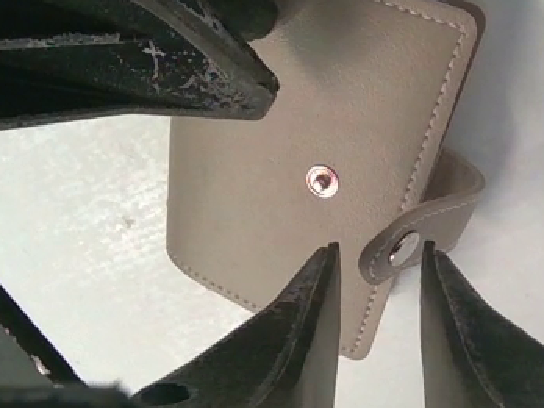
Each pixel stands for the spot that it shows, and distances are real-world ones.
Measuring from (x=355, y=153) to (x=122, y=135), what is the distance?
0.09 meters

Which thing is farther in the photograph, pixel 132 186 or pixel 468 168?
pixel 132 186

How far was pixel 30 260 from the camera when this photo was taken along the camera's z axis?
0.939ft

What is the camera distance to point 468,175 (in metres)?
0.18

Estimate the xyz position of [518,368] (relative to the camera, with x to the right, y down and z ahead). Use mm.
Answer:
(30, 20, 80)

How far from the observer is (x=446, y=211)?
0.550 feet

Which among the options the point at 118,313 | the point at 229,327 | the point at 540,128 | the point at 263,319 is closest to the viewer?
the point at 263,319

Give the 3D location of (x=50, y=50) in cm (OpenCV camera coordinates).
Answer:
(-3.9, -2.8, 12.8)

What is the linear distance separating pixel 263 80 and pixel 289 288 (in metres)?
0.05

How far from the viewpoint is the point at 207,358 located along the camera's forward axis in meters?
0.09

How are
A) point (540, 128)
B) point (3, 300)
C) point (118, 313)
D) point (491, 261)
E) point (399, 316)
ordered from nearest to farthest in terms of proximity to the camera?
point (540, 128)
point (491, 261)
point (399, 316)
point (118, 313)
point (3, 300)

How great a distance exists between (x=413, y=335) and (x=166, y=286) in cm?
9.5

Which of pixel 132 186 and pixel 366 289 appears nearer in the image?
pixel 366 289

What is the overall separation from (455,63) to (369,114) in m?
0.03

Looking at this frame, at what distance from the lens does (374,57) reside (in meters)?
0.15

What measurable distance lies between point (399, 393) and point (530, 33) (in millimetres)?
141

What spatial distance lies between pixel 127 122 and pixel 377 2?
0.10 metres

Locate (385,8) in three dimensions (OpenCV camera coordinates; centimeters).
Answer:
(2.5, -4.3, 14.6)

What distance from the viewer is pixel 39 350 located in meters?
0.32

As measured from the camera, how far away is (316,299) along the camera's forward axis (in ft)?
0.36

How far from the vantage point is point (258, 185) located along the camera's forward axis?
0.19m

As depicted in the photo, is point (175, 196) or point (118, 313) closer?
point (175, 196)

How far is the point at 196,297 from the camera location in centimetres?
25.7
